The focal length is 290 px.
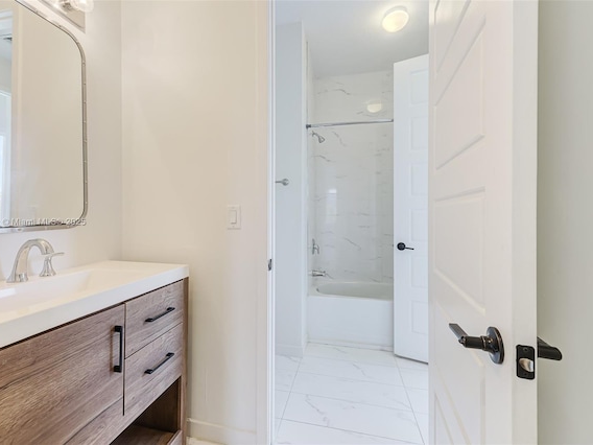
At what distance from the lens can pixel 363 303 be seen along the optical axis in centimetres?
255

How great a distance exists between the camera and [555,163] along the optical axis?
59 centimetres

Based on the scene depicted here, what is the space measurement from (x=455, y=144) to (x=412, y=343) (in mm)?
1975

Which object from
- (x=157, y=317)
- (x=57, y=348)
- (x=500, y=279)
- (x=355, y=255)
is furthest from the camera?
(x=355, y=255)

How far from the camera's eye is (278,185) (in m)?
2.43

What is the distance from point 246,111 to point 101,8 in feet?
3.02

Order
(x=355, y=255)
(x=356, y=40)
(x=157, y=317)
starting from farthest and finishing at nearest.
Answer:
(x=355, y=255)
(x=356, y=40)
(x=157, y=317)

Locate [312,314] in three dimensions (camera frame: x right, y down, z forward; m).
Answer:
(0.14, 0.85, 2.64)

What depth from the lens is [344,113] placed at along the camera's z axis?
11.3 ft

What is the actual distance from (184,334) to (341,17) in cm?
252

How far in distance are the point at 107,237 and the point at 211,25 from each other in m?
1.18

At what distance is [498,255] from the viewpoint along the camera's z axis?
543 millimetres

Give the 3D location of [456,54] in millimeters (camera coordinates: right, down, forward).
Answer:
(427, -449, 784)

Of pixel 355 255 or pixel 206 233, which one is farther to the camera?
pixel 355 255

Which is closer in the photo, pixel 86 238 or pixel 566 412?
pixel 566 412

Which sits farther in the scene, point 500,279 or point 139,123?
point 139,123

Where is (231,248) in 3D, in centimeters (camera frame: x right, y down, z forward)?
(-32, 12, 138)

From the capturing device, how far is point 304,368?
7.15ft

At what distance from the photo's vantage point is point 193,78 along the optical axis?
142cm

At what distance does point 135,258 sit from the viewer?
151 cm

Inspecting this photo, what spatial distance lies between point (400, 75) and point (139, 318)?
2.46 m

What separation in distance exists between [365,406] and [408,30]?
9.46ft

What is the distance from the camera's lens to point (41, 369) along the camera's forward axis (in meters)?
0.68
